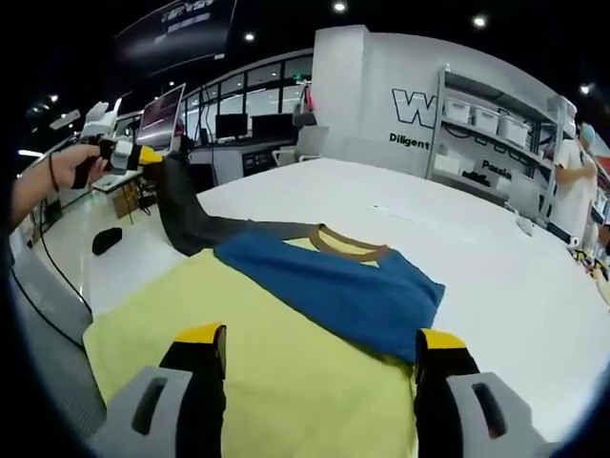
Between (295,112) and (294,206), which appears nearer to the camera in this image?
(294,206)

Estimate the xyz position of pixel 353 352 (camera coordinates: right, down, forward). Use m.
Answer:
(0.033, 0.107, 0.166)

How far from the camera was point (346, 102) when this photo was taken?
6.677 feet

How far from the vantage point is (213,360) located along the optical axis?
0.068 m

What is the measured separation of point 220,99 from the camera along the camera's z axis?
3430 mm

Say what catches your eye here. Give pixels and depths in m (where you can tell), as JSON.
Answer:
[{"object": "worktop", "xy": [496, 257]}, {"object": "shirt", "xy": [286, 354], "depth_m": 0.162}, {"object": "dark sleeve", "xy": [181, 214], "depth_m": 0.297}]

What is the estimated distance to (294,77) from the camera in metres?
2.681

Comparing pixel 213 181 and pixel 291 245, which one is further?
pixel 213 181

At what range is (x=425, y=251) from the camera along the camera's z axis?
32.2 centimetres

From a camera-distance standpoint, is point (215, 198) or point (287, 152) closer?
point (215, 198)

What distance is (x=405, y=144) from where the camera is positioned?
2.174 m

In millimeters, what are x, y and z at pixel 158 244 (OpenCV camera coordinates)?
(-301, 11, 294)

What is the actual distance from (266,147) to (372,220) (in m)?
2.088

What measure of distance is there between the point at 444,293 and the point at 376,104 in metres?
2.630

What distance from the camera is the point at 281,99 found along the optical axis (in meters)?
2.979

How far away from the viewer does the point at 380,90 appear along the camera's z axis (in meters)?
1.950

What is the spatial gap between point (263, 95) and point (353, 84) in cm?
210.0

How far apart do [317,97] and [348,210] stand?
2.432 metres
